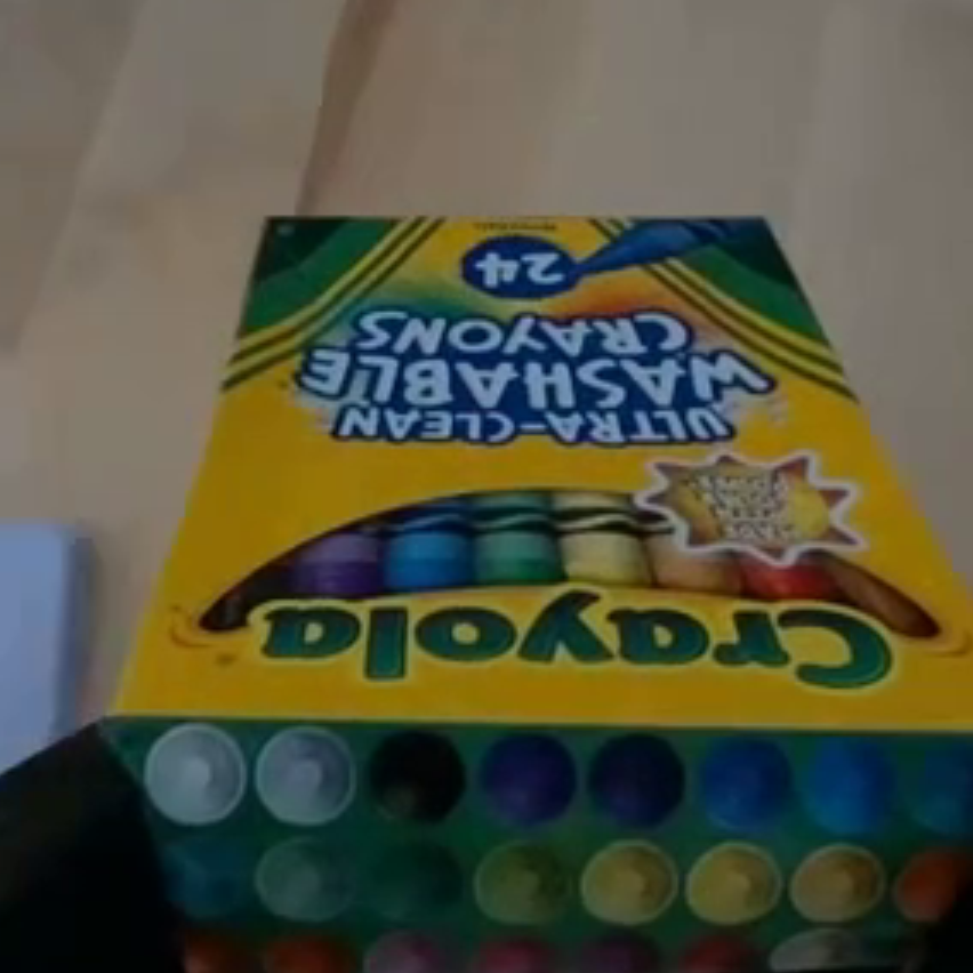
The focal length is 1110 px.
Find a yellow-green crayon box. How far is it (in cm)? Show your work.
Location: (577, 721)
Edge pixels: (155, 602), (971, 602)
Apparent span = 971 − 155 = 816 px
Physical span ≈ 7.1 cm
Depth = focal length × physical span ÷ apparent span = 1110 × 7.1 ÷ 816 = 9.7 cm
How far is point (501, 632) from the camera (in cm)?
9.5
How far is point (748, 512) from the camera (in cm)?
10.8
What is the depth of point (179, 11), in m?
0.232
